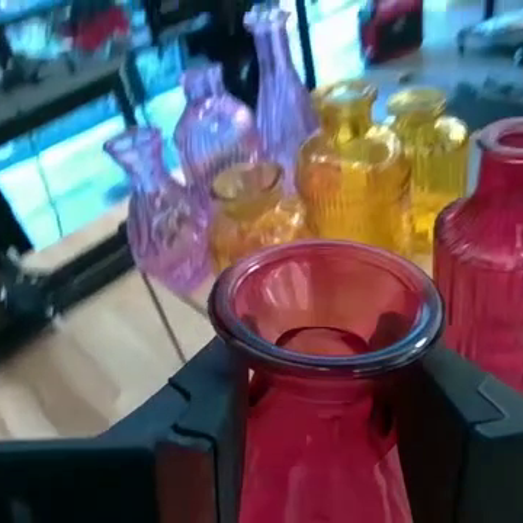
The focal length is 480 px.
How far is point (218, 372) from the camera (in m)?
0.080
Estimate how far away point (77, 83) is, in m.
0.913
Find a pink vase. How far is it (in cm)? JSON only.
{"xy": [326, 307], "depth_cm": 11.0}
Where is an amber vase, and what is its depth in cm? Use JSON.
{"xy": [257, 220], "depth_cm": 22.2}
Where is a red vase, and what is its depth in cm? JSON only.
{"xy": [513, 234], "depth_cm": 17.6}
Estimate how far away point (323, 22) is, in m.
3.214
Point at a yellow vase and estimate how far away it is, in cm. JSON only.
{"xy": [352, 173], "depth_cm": 24.2}
